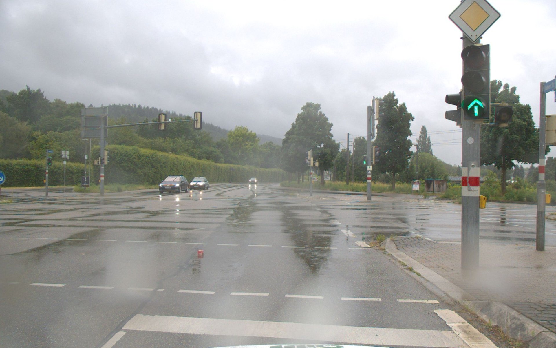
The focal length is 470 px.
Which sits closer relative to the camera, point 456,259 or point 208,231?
point 456,259

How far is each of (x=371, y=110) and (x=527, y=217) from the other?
16.4m

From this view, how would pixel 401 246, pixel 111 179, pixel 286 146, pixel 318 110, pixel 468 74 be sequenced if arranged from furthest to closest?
pixel 286 146
pixel 318 110
pixel 111 179
pixel 401 246
pixel 468 74

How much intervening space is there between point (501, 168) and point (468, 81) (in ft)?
121

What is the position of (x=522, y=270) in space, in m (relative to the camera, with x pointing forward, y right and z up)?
(7.48, 3.84, -1.51)

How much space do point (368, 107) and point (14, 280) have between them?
27.7 meters

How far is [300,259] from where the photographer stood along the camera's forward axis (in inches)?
330

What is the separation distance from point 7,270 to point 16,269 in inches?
5.2

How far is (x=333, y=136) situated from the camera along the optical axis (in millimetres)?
54857

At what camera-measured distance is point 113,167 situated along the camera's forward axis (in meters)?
47.8

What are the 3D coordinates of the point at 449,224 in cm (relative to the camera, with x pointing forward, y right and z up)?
(760, 272, -82)

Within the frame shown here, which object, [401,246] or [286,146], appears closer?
[401,246]

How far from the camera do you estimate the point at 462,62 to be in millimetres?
7722

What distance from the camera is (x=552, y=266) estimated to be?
8007mm

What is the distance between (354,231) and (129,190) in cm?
3341

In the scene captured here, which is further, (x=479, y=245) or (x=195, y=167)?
(x=195, y=167)

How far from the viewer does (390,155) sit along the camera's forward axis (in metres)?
45.5

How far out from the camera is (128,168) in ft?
160

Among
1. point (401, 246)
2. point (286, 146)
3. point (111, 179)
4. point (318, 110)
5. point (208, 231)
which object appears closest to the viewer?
point (401, 246)

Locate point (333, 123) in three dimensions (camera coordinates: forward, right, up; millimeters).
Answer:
(54597, 5975, 5232)

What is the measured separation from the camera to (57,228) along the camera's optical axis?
12.9m

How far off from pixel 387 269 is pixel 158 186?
145 ft

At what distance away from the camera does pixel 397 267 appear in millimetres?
7731
